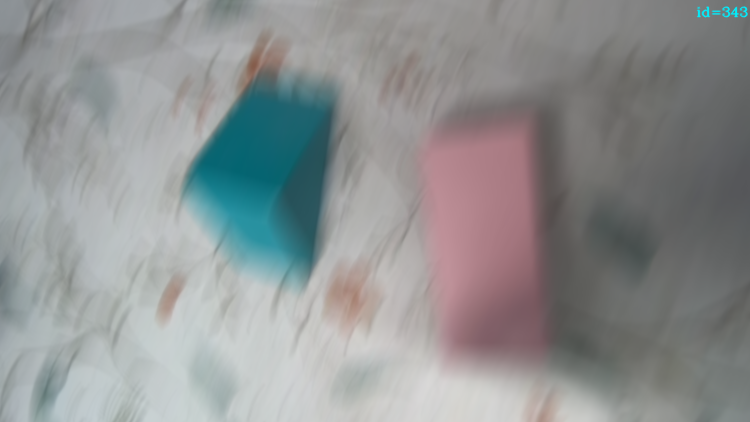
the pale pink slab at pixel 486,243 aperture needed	1 inch
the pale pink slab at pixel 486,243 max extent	2 inches
